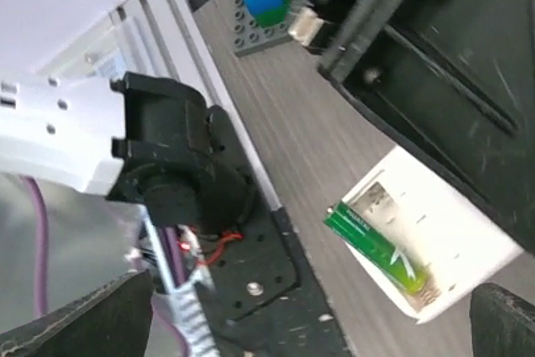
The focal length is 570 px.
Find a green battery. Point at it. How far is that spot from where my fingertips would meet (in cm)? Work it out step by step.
Where the fingertips would meet: pixel (307, 291), depth ≈ 14.9 cm
Green battery: pixel (407, 274), depth ≈ 20.1 cm
Ahead = object depth - fingertip depth = 20.1 - 14.9 = 5.2 cm
Right of the fingertips ≈ 3.4 cm
Down from the fingertips ≈ 0.0 cm
Distance = √(ahead² + right² + down²) = √(5.2² + 3.4² + 0.0²) = 6.2 cm
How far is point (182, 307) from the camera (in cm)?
48.6
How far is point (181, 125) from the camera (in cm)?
38.1
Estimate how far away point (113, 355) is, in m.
0.12
